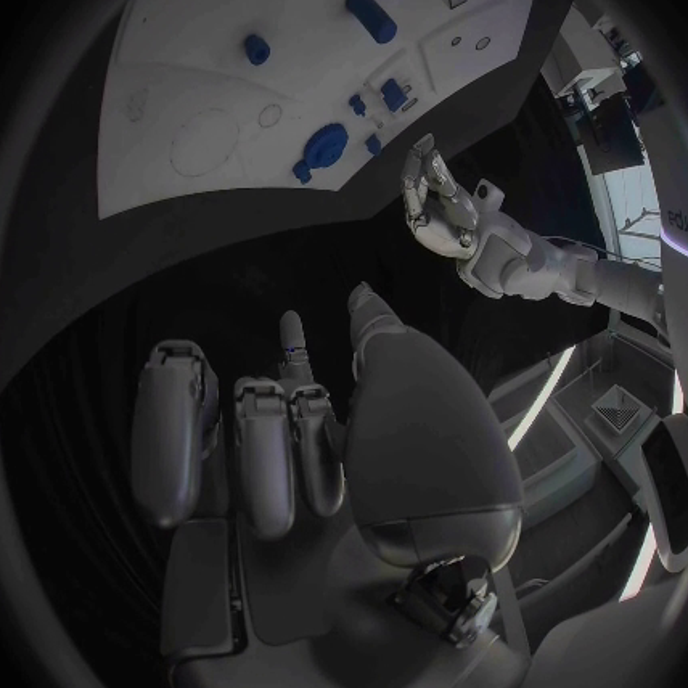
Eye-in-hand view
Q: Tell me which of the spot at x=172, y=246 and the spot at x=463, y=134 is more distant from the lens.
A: spot at x=463, y=134
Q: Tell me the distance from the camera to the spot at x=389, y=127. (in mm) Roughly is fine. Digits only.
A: 279
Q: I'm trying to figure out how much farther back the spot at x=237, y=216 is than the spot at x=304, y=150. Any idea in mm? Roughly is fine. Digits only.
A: 42
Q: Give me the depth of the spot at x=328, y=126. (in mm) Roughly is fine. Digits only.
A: 210
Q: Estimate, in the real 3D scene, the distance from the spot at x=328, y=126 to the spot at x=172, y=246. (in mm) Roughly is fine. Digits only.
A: 228
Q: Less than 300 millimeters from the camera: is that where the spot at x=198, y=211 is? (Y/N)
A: Y
